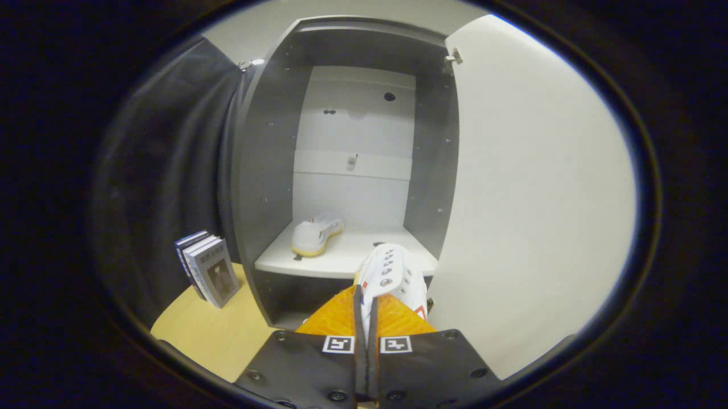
the white shelf near (342, 258) behind the open shoe cabinet near (256, 170) (depth): 7.0 centimetres
the pale back panel near (356, 142) camera distance: 50.9 centimetres
measured depth of the surface at (482, 240): 22.8 centimetres
the surface at (440, 201) observed depth: 36.4 centimetres
